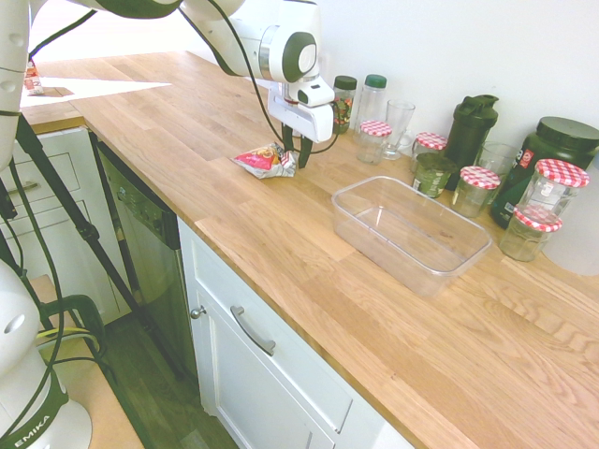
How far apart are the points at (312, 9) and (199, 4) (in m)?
0.287
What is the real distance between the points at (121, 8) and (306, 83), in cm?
48.7
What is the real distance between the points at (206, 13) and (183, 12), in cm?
9.0
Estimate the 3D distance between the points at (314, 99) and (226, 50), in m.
0.185
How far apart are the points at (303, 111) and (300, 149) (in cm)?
9.5
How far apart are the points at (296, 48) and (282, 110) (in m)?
0.221
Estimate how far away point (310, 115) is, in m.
0.755
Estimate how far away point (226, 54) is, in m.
0.648
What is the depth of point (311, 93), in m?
0.719
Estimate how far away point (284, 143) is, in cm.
88.6
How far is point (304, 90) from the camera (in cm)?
72.1
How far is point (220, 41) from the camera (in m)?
0.618
